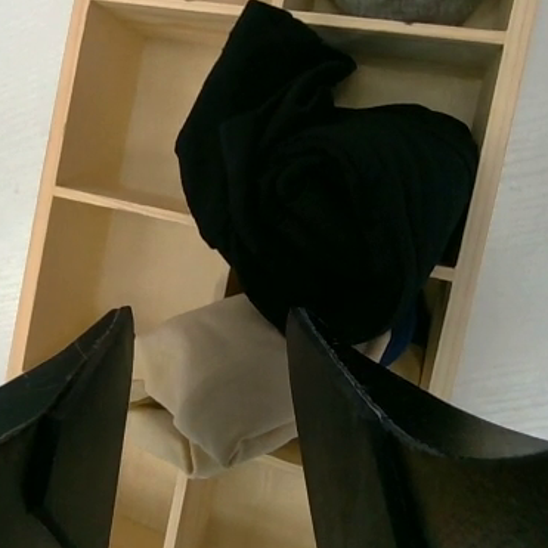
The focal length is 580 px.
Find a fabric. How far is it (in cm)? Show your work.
Pixel: (331, 206)
Opposite edges: (191, 113), (434, 266)
Size in the image = sqrt((434 - 191)^2 + (266 - 113)^2) = 287 px
Real size ≈ 7.7 cm
Distance = focal length * real size / size in the image = 580 * 7.7 / 287 = 15.6 cm
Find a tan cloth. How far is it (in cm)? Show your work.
Pixel: (210, 395)
Opposite edges: (179, 317), (237, 462)
Size in the image = sqrt((237 - 179)^2 + (462 - 317)^2) = 156 px
Real size ≈ 4.3 cm
Distance = focal length * real size / size in the image = 580 * 4.3 / 156 = 16.0 cm
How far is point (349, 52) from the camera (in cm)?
21.5
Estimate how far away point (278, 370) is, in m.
0.17
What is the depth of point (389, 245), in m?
0.14
